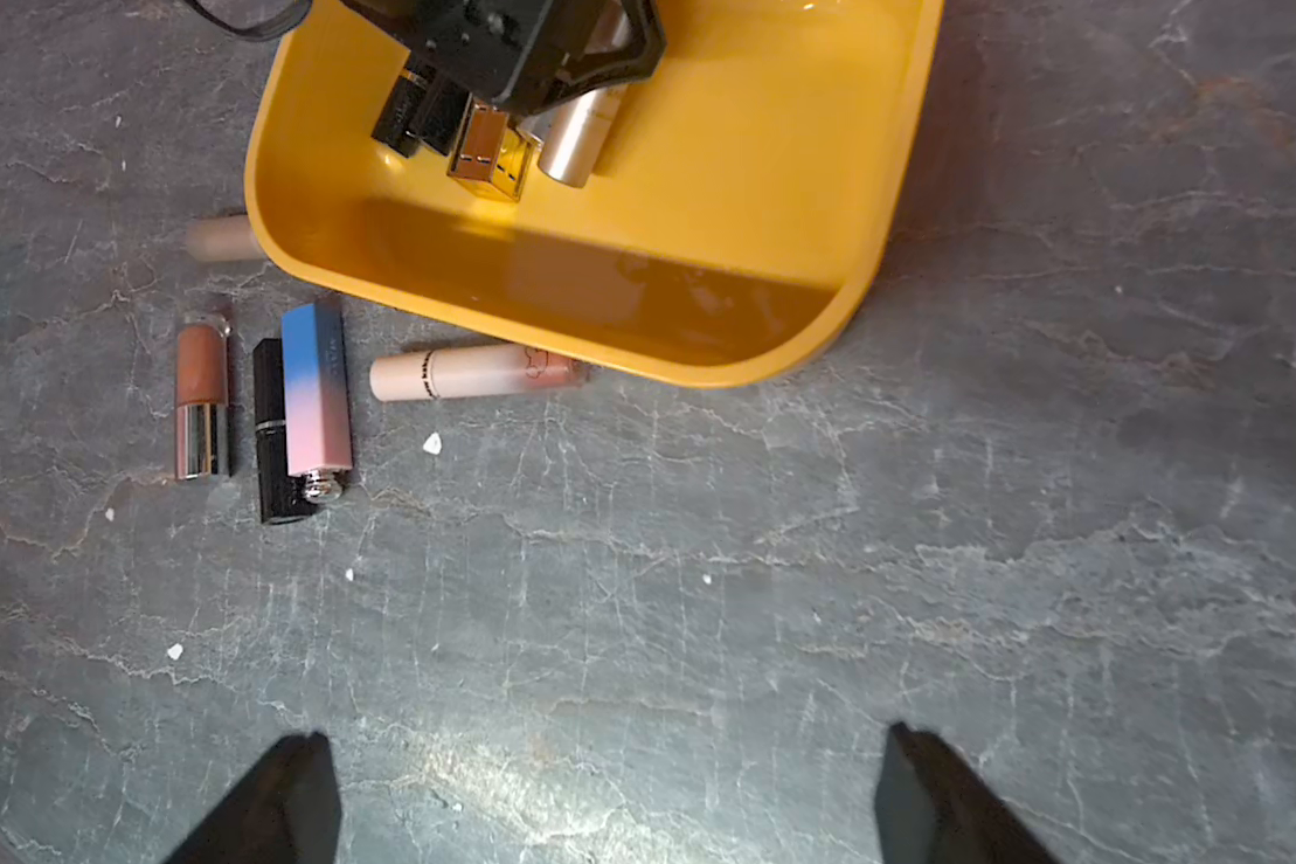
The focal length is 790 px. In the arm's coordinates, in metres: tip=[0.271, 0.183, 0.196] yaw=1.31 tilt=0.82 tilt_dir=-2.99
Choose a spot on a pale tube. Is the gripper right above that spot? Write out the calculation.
Pale tube: pixel (468, 372)
Going straight down, the gripper lands at: (824, 647)
Error right in the image ≈ -0.127 m
Error up in the image ≈ 0.092 m
Image right, in the arm's axes = (cos(yaw), sin(yaw)) = (cos(1.31), sin(1.31)) = (0.258, 0.966)
Image up, in the arm's axes = (-sin(yaw), cos(yaw)) = (-0.966, 0.258)
Move = error right × image right + error up × image up = -0.127 × (0.258, 0.966) + 0.092 × (-0.966, 0.258) = (-0.122, -0.099) m
New position = tip + move = (0.271, 0.183) + (-0.122, -0.099) = (0.149, 0.084) m
Length of the move = √((-0.122)² + (-0.099)²) = 0.157 m
Lined up (within 0.02 m)? 0.157 ≥ 0.02, so no
